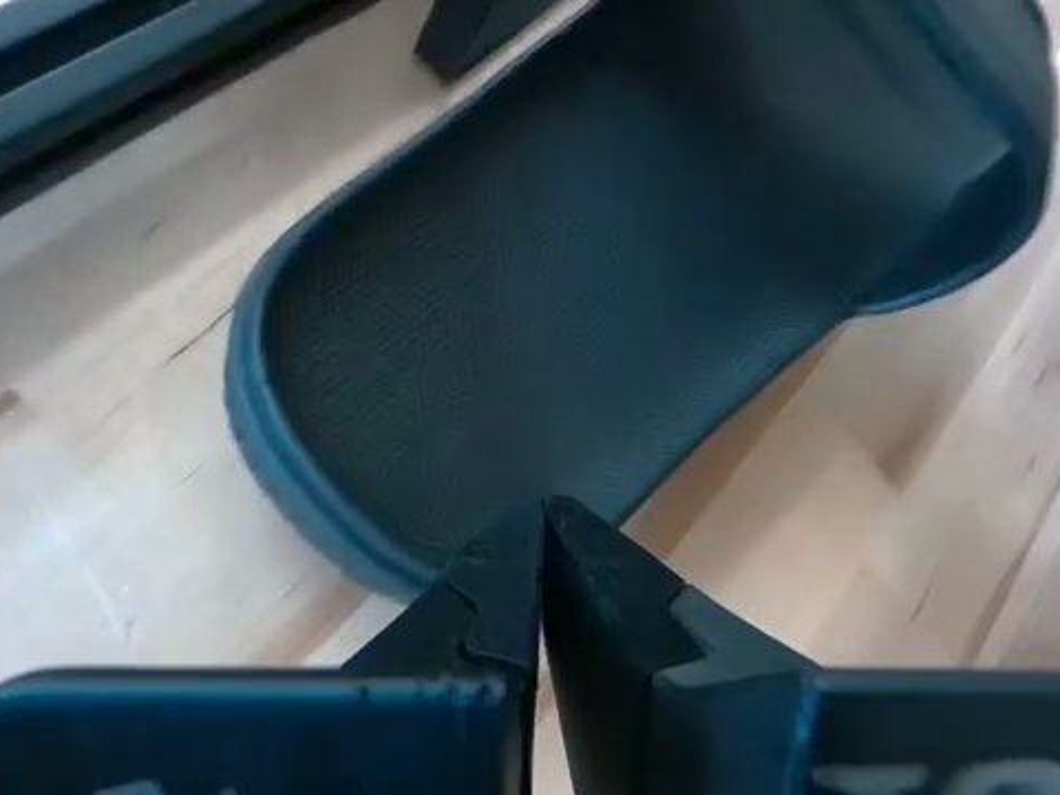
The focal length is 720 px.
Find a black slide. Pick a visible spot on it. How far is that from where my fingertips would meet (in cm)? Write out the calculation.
Where the fingertips would meet: pixel (553, 528), depth ≈ 11.0 cm
Black slide: pixel (743, 168), depth ≈ 18.5 cm
Forward = object depth - fingertip depth = 18.5 - 11.0 = 7.5 cm
Right of the fingertips ≈ 5.6 cm
Down from the fingertips ≈ -8.0 cm
Distance = sqrt(forward^2 + right^2 + down^2) = sqrt(7.5^2 + 5.6^2 + (-8.0)^2) = 12.3 cm
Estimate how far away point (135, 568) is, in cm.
12.3
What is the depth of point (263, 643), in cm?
12.8
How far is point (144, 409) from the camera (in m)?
0.13
